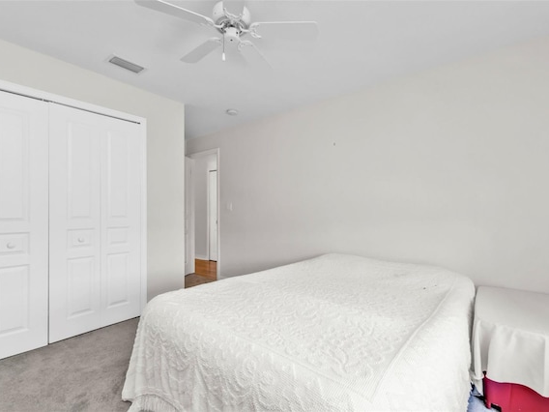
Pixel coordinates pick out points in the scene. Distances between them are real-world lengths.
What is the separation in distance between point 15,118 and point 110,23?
1.08m

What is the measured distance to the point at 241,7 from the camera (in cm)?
158

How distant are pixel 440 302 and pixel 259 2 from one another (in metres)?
2.01

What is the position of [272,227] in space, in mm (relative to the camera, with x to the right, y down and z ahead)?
(-27, 282, 3528)

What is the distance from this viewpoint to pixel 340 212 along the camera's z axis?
290cm

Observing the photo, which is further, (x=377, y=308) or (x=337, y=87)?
(x=337, y=87)

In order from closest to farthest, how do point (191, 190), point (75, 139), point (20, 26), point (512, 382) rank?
point (512, 382), point (20, 26), point (75, 139), point (191, 190)

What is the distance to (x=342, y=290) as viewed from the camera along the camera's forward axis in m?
1.80

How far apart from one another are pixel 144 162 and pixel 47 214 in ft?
3.01

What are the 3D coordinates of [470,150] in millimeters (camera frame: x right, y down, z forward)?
(1570, -446, 2126)

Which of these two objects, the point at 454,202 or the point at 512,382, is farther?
the point at 454,202

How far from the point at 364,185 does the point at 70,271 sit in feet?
9.19

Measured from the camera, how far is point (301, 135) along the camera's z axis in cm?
325

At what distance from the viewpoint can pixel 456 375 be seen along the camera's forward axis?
1.10 meters

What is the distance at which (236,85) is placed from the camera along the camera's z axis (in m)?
2.71

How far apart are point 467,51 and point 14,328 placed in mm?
4055

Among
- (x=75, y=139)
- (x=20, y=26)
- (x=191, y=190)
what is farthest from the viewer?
(x=191, y=190)

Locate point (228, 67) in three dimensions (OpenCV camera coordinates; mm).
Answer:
(-395, -1204, 2366)

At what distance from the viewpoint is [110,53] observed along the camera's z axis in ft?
7.15

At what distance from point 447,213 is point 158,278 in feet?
9.44

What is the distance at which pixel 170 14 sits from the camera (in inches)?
55.7

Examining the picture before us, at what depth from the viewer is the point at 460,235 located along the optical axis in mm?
2167

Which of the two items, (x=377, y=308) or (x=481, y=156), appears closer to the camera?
(x=377, y=308)
